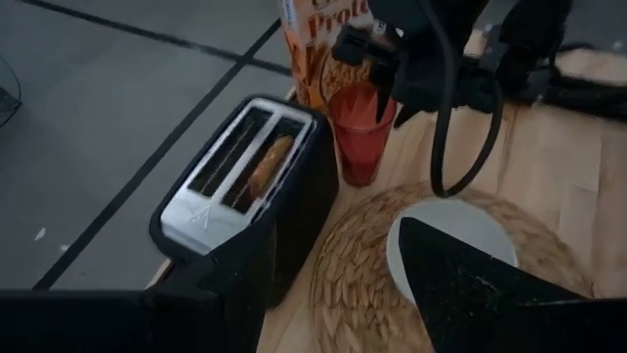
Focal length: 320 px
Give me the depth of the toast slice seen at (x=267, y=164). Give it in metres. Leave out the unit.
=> 0.351
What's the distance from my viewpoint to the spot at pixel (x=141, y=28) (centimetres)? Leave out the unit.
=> 245.2
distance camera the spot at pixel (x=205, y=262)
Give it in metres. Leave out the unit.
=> 0.072
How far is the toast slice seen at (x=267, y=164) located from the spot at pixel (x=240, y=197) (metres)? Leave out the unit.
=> 0.047
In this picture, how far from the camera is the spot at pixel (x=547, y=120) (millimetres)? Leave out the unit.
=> 582
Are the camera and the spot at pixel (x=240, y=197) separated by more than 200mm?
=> yep
